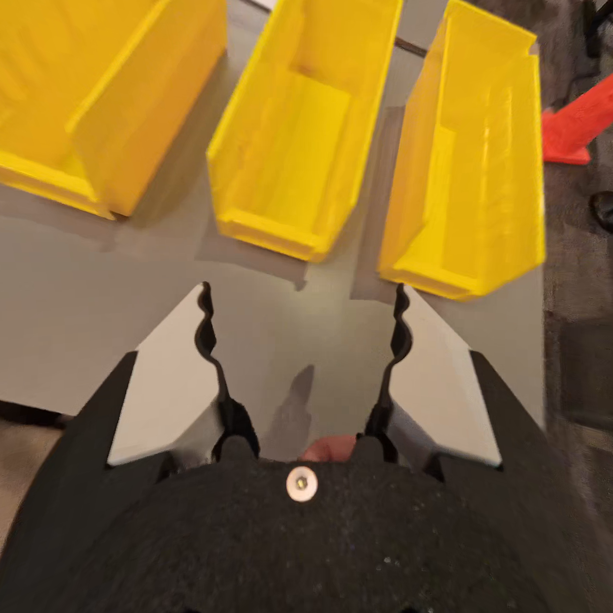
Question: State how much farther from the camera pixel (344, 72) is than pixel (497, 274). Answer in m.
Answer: 0.099

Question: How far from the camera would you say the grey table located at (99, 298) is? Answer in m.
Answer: 0.228

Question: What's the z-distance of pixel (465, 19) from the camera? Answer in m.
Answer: 0.275

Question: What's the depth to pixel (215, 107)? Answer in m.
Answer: 0.300

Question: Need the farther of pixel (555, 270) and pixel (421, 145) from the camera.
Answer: pixel (555, 270)

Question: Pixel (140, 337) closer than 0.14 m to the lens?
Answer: no

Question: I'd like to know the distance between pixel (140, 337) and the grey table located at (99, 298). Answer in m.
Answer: 0.051

